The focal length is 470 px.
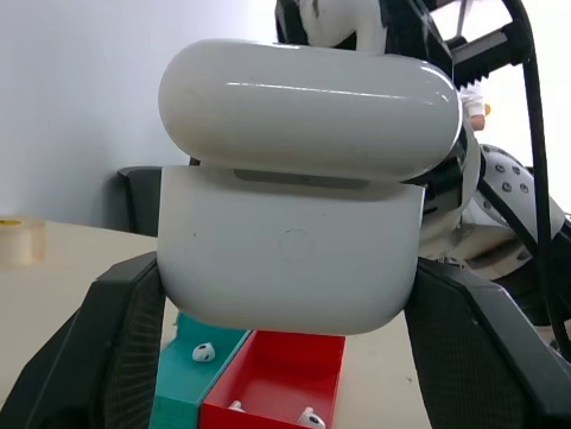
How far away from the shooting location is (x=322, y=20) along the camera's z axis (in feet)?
0.519

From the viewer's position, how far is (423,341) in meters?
0.090

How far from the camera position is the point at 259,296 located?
8.7cm

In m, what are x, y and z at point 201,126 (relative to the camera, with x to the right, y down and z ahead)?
(-0.014, -0.014, 0.077)

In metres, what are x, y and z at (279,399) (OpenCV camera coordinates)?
(-0.005, 0.147, 0.363)

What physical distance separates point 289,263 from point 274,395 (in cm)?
31.3

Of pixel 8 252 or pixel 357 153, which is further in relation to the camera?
pixel 8 252

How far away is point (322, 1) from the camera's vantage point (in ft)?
0.510

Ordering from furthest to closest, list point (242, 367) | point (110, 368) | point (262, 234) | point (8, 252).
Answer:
1. point (8, 252)
2. point (242, 367)
3. point (262, 234)
4. point (110, 368)

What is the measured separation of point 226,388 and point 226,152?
29.1cm

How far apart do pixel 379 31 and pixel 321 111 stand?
84 millimetres

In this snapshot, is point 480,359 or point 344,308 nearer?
point 480,359

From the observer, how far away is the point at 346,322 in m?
0.089

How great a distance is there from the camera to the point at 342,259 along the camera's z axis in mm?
86

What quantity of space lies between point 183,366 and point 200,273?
342 mm

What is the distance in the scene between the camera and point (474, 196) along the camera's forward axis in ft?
0.855

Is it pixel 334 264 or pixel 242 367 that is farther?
pixel 242 367

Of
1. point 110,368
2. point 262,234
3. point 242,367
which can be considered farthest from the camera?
point 242,367

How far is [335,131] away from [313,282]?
28 mm

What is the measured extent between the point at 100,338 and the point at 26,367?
1.1cm

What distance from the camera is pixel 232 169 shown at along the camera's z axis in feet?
0.289

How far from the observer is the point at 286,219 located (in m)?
0.086

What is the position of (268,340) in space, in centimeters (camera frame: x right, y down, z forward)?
(-1.6, 11.6, 42.6)
